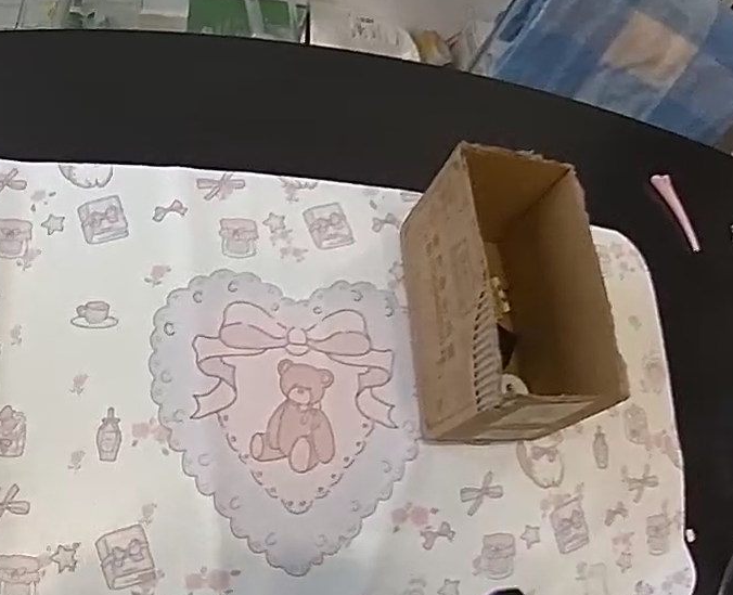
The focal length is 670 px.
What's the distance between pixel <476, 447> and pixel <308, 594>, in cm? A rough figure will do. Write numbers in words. Eighteen centimetres
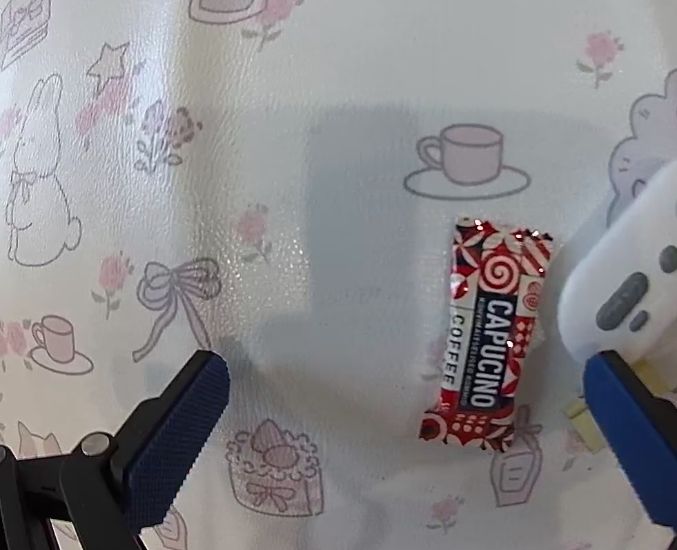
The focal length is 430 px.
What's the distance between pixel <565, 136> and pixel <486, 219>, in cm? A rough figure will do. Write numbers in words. Four centimetres
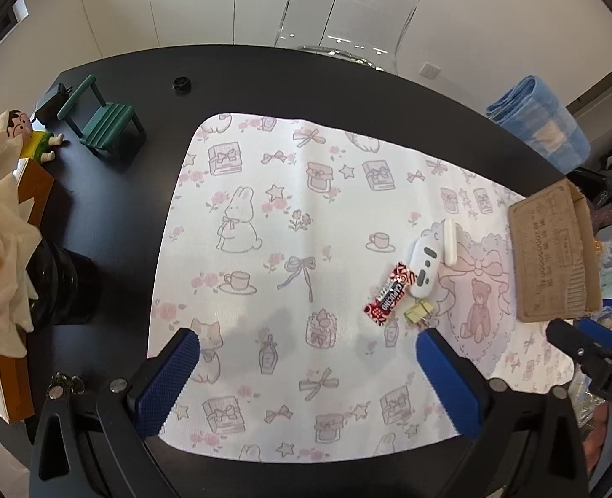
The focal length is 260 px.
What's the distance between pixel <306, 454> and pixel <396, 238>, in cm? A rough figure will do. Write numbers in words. Twenty-six centimetres
